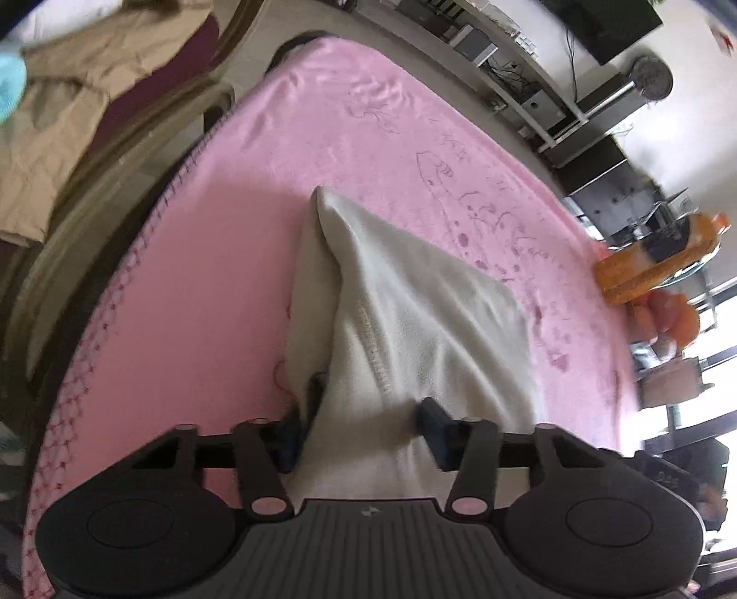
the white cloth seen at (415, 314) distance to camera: 16.8 cm.
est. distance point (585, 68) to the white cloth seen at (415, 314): 251.2 cm.
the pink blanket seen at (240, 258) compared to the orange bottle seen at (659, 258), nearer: The pink blanket.
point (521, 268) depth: 34.4 cm.
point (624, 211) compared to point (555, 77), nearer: Point (555, 77).
